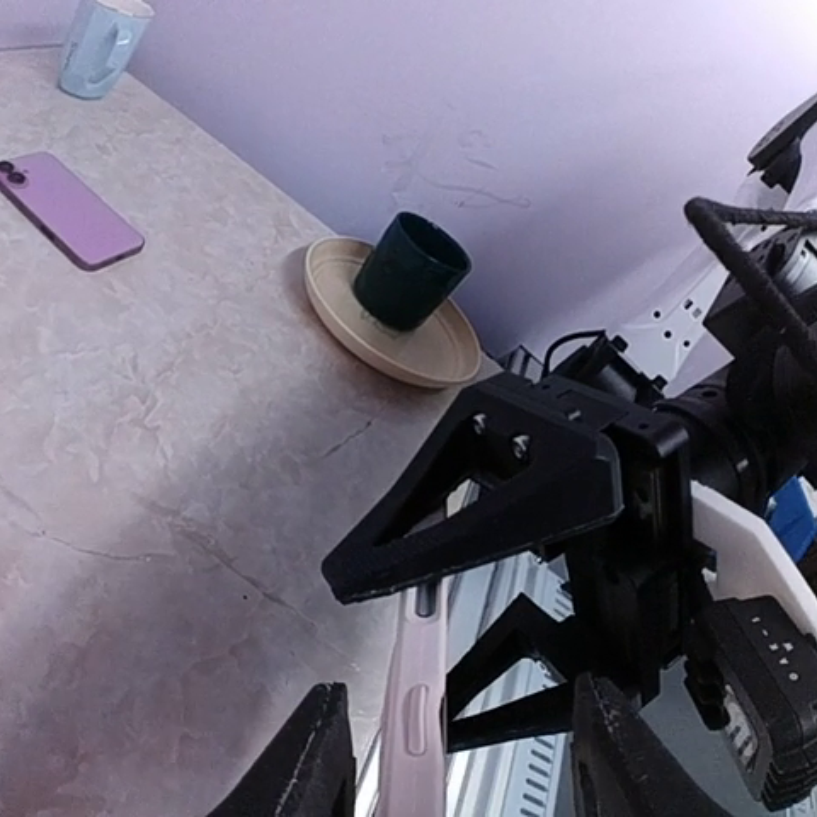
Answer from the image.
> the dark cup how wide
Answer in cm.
8.0
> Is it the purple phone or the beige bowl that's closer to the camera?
purple phone
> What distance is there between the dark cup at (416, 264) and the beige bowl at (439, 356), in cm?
10.2
